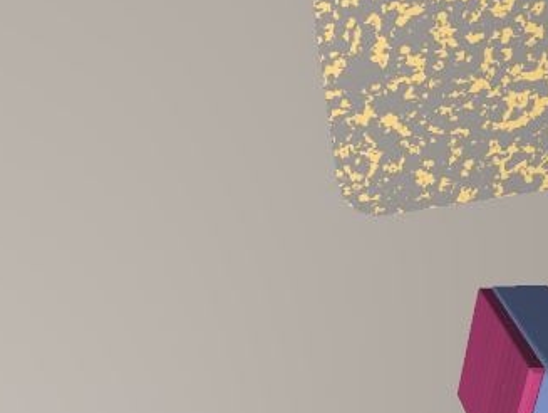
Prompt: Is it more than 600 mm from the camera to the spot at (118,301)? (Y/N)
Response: N

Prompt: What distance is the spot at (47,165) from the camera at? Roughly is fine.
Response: 212 mm

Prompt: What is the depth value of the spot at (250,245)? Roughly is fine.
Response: 230 mm

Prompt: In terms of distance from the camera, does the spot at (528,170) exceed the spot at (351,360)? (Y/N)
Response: N

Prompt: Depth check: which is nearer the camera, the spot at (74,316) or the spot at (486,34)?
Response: The spot at (486,34)

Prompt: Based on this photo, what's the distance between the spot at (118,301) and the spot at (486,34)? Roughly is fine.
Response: 159 mm

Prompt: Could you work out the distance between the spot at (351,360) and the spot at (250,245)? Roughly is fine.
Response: 67 mm

